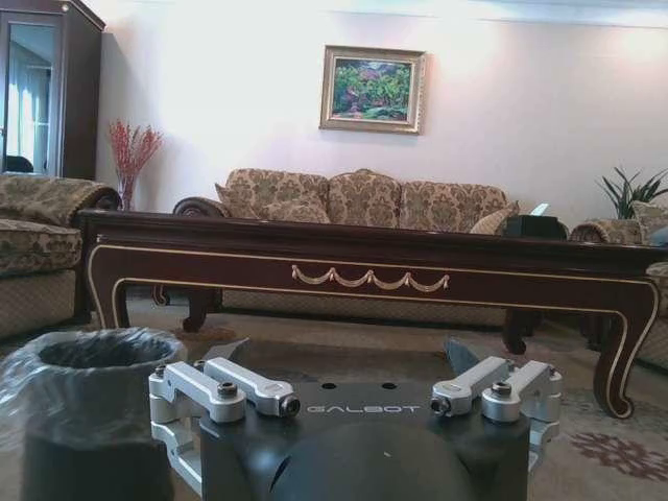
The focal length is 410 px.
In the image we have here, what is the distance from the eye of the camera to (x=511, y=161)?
3.193m

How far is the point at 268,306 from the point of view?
2.343 metres

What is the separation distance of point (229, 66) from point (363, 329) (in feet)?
7.764

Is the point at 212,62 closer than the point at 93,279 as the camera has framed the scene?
No

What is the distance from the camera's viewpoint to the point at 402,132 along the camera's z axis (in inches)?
126.11

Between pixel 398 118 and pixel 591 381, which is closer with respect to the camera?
pixel 591 381

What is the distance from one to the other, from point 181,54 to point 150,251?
266.3 cm

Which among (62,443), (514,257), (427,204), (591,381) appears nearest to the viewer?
(62,443)

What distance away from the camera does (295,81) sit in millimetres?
3219

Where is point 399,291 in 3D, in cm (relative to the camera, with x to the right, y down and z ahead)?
(20.3, 11.2, 117.9)

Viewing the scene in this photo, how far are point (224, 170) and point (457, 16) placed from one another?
2.205 m

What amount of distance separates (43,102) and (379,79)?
247.9 centimetres

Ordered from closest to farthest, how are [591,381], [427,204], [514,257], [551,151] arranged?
[514,257] < [591,381] < [427,204] < [551,151]

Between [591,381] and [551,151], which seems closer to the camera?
[591,381]

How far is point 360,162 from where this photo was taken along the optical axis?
3231mm

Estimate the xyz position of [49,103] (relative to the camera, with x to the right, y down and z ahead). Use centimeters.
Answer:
(-197.7, -105.8, 286.9)

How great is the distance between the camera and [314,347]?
1774mm

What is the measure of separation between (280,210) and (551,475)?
85.41 inches

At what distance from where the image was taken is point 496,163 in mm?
3197

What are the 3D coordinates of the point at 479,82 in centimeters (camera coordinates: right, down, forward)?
(118.4, -133.7, 319.1)

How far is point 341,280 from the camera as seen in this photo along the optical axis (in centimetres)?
118.2

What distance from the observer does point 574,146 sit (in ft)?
10.429

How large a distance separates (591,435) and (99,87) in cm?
379.3
